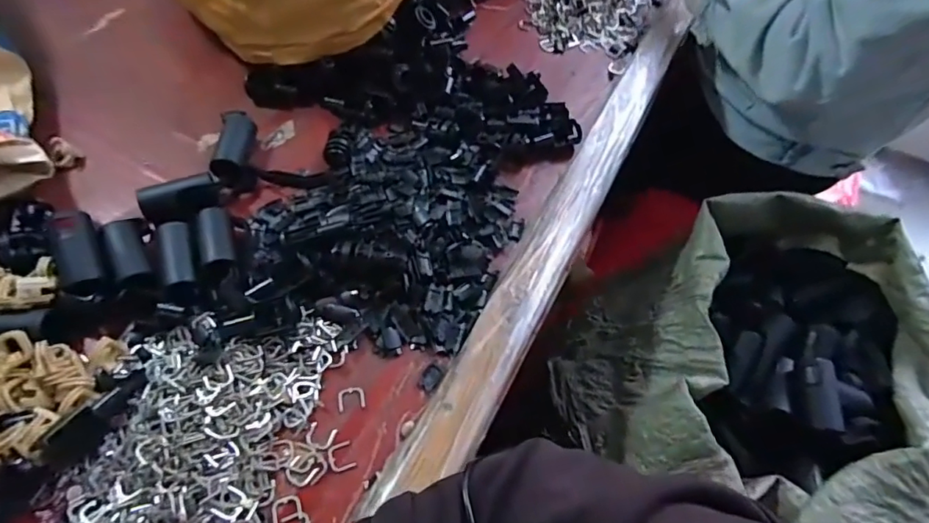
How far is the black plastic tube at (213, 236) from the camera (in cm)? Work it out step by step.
Edges: (210, 207), (217, 262)
True span: about 4.6 cm
Span in the image = sqrt((217 - 210)^2 + (262 - 207)^2) = 55 px
Focal length: about 520 px
Depth = focal length * true span / span in the image = 520 * 4.6 / 55 = 43.5 cm
